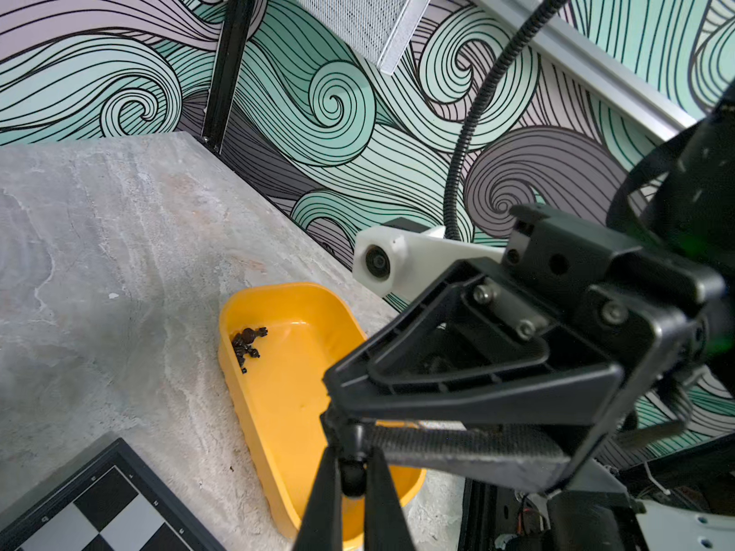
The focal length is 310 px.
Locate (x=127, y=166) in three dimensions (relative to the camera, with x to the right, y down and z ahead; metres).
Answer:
(-0.366, -0.155, 0.451)

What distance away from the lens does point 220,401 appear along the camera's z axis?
308 mm

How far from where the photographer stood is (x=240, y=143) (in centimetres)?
64.9

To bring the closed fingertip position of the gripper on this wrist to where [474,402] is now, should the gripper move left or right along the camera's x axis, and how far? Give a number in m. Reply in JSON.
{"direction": "right", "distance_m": 0.037}

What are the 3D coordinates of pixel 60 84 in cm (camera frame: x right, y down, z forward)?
(-41.5, -24.2, 39.8)

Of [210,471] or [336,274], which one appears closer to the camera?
[210,471]

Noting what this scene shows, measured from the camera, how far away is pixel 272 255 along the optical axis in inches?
19.34

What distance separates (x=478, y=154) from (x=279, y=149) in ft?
1.243

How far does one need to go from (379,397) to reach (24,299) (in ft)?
1.231

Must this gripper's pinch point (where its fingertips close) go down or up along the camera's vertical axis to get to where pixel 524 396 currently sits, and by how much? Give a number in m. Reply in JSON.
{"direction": "up", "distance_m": 0.021}

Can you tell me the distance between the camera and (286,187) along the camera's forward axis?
0.647 m

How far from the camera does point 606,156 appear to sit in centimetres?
44.9

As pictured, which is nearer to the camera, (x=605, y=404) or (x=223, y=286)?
(x=605, y=404)

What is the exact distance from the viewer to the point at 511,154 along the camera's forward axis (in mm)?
487

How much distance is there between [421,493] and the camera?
361mm

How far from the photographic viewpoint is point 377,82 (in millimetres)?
516

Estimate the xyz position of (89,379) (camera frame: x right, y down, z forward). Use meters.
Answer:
(-0.250, 0.087, 0.260)

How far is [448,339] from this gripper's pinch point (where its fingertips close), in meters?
0.062

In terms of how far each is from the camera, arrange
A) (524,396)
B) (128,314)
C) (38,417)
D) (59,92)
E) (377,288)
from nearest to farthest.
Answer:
(524,396) < (377,288) < (38,417) < (128,314) < (59,92)

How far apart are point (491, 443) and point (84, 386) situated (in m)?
0.331

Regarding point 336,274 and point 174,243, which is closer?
point 174,243

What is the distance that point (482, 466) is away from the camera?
9.9 cm

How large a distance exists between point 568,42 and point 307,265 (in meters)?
0.447

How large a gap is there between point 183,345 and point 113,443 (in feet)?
0.370

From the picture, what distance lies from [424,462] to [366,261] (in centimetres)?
11.6

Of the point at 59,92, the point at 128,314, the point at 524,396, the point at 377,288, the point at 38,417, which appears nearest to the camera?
the point at 524,396

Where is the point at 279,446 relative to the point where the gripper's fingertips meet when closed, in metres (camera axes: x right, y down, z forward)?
(-0.083, 0.111, 0.214)
